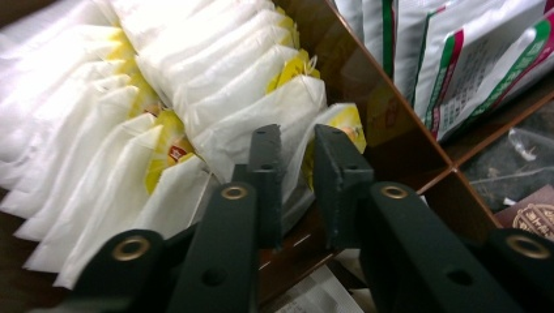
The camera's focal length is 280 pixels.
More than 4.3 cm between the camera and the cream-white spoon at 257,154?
not in frame

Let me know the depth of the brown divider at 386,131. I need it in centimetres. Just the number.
10.2

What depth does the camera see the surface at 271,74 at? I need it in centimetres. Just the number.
10.7

